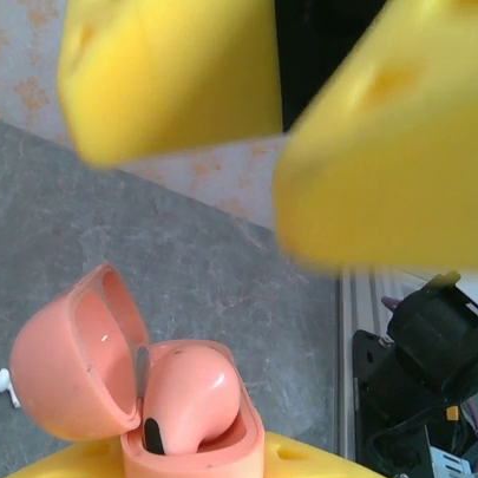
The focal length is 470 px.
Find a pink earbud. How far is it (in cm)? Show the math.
Location: (191, 400)
Endpoints: (144, 400), (239, 400)
Apparent size = 239 - 144 = 95 px
True size ≈ 1.4 cm
Depth = focal length × true size / apparent size = 470 × 1.4 / 95 = 6.9 cm
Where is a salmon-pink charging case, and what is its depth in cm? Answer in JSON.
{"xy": [82, 359], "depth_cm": 5.7}
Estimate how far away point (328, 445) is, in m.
0.411
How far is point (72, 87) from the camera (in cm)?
7.3
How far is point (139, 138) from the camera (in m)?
0.087
